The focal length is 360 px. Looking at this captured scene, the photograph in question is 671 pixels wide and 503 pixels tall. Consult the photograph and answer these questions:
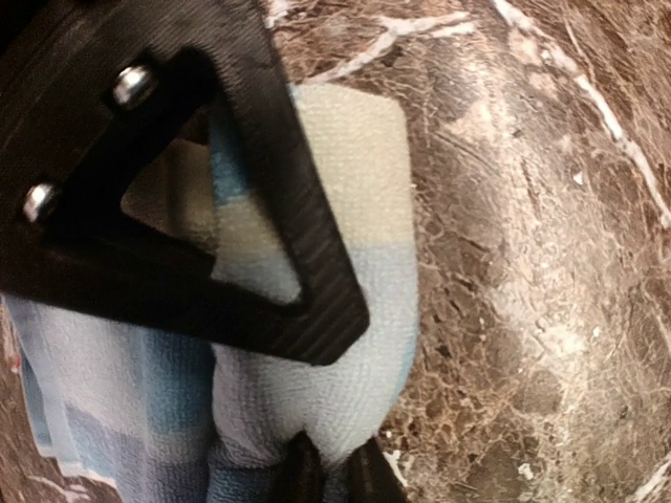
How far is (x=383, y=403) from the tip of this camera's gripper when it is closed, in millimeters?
25

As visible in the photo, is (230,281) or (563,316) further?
(563,316)

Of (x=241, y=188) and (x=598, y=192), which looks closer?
(x=241, y=188)

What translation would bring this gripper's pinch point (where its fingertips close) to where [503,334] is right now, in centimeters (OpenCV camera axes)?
(4.9, -3.0, 0.2)

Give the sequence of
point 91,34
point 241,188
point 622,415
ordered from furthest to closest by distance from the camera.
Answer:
1. point 622,415
2. point 241,188
3. point 91,34

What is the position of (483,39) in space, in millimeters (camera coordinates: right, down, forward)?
(50, -68, 93)

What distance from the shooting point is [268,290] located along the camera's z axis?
0.068 meters

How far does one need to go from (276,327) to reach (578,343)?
90 mm

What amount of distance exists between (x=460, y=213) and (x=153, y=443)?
0.112 m

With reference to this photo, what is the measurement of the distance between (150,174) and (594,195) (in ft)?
0.404

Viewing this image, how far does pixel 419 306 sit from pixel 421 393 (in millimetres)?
27

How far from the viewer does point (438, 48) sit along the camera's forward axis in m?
0.097

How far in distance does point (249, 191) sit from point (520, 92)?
0.088m

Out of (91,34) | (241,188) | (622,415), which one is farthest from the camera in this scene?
(622,415)

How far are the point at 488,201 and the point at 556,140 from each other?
31 millimetres

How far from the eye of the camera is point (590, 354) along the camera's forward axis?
88 mm

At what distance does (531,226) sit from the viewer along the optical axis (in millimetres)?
92

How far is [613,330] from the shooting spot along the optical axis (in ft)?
0.283

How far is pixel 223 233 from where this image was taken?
6.6 cm

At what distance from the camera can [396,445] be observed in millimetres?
101

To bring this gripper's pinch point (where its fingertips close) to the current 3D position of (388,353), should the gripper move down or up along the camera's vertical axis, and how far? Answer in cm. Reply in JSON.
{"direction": "up", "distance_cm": 3.1}

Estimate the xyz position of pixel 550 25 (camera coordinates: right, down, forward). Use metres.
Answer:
(0.076, -0.077, 0.088)

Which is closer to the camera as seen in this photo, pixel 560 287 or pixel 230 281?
pixel 230 281

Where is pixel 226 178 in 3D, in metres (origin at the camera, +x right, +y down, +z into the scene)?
(-0.018, -0.013, 0.062)

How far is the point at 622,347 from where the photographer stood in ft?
0.280

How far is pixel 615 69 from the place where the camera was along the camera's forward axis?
0.274 ft

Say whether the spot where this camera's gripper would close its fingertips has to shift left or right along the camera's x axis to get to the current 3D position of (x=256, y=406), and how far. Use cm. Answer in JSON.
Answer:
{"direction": "left", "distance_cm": 1.9}
